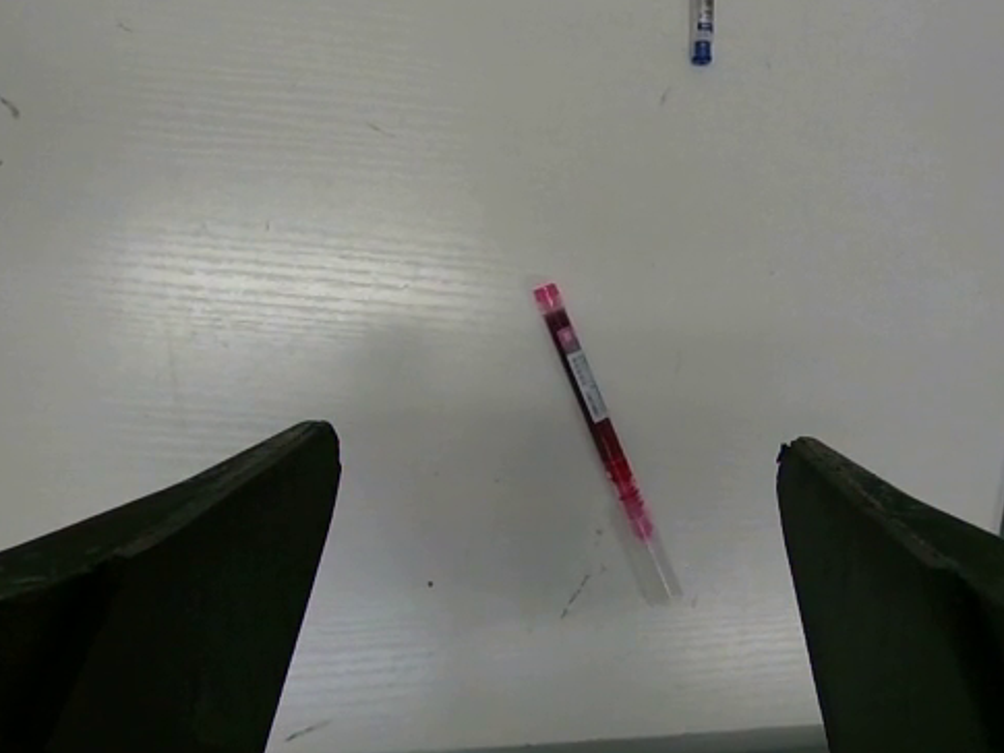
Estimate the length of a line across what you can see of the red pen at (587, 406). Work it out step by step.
True span ≈ 14.1 cm
Edge pixels: (540, 289), (665, 600)
Span in pixels = √((665 - 540)² + (600 - 289)²) = 335 px
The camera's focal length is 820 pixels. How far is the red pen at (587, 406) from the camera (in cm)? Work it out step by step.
Depth = focal length · true span / span in pixels = 820 · 14.1 / 335 = 34.5 cm
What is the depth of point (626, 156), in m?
0.334
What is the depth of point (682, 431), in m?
0.343
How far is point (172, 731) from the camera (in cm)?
9.3
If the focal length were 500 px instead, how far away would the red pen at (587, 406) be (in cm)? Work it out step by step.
Depth = focal length · true span / span in pixels = 500 · 14.1 / 335 = 21.0 cm
